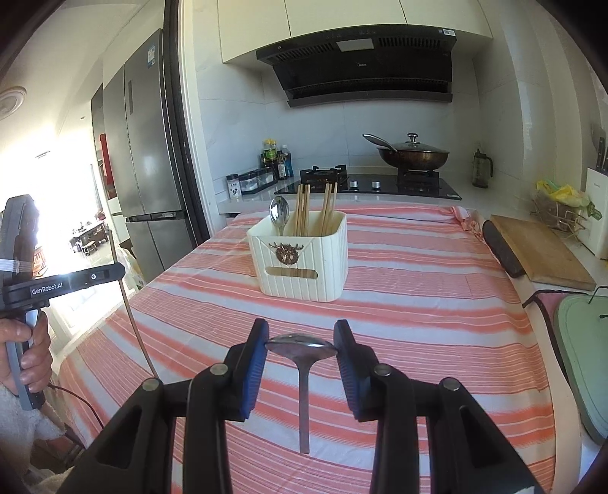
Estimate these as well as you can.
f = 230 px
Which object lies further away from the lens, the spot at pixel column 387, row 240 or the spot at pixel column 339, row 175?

spot at pixel column 339, row 175

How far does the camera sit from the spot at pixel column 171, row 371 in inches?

11.7

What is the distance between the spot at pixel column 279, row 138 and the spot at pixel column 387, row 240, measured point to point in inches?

43.1

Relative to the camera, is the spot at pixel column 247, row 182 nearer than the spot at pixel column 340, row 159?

yes

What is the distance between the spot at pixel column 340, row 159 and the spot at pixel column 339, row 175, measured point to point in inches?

12.5

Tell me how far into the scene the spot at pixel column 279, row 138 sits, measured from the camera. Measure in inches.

51.9

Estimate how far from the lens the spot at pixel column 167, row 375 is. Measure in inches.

11.4

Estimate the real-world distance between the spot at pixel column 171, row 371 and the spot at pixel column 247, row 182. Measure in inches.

36.3

